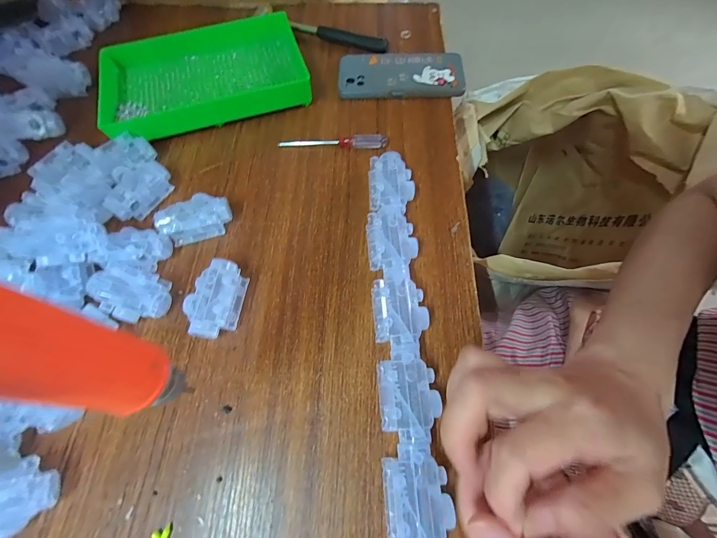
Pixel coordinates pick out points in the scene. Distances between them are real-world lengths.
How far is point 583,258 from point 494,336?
0.417 metres

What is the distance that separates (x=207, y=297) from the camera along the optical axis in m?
0.290

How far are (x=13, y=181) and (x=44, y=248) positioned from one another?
17.4 cm

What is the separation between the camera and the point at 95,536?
23.7 centimetres

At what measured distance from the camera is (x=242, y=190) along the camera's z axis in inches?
14.52

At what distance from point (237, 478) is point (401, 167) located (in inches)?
12.58

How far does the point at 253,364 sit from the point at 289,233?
0.444 feet

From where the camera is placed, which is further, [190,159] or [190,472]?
[190,159]

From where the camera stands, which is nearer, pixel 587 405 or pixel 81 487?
pixel 587 405

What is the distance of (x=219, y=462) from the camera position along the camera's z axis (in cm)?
25.6

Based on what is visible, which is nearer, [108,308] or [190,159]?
[108,308]

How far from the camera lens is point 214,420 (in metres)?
0.269

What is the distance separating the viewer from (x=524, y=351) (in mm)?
387

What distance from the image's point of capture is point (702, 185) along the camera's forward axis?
0.281 metres

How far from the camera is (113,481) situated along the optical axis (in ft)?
0.833

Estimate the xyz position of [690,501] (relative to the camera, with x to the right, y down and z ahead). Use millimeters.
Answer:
(267, 187, 263)

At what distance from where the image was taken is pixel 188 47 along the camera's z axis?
0.447 metres

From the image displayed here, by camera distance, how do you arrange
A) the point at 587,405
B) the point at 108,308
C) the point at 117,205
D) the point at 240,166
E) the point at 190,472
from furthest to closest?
the point at 240,166 > the point at 117,205 > the point at 108,308 > the point at 190,472 > the point at 587,405

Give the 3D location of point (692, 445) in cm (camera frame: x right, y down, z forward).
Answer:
(27.8, 14.7, 27.3)

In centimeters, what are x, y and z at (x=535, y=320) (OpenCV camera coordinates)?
(22.5, 6.6, 41.7)

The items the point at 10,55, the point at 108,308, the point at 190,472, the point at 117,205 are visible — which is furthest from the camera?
the point at 10,55

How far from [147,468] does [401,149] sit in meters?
0.393

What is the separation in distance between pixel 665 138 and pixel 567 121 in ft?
0.426
